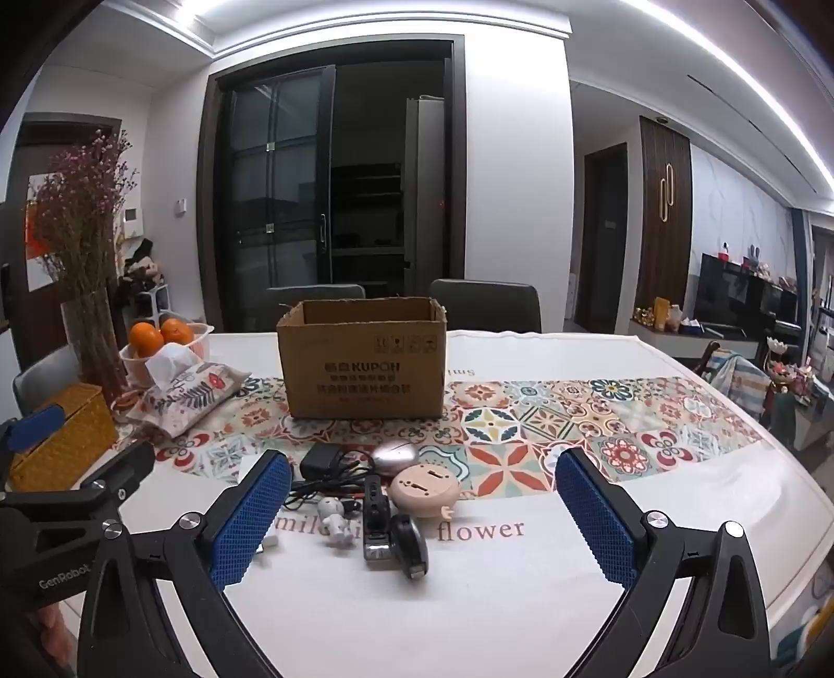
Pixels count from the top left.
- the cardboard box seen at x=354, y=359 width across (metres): 0.23
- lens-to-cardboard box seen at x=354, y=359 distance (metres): 0.42
